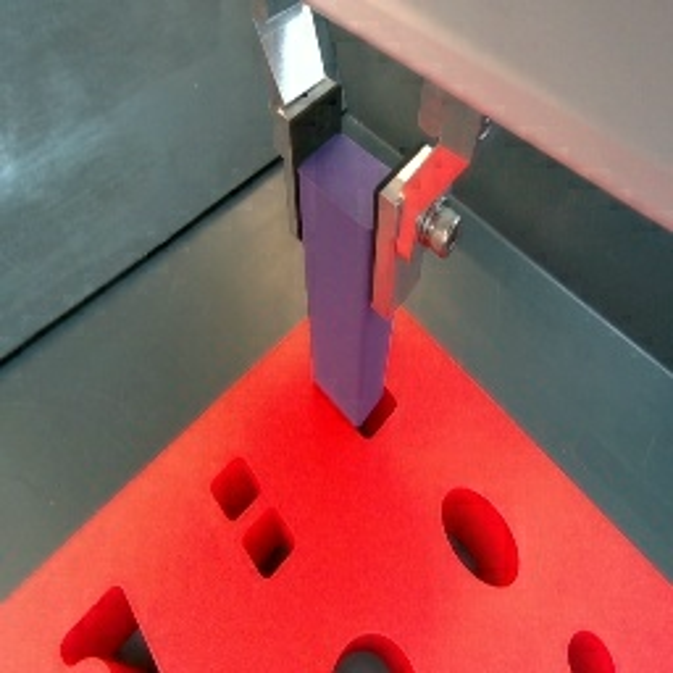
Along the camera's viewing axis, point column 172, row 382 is 26.7 cm out.
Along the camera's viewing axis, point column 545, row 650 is 16.2 cm out.
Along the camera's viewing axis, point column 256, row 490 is 20.8 cm out.
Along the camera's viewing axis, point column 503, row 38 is 6.5 cm out.
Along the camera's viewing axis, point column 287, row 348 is 22.3 cm out.
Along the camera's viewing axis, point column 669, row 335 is 27.3 cm out.
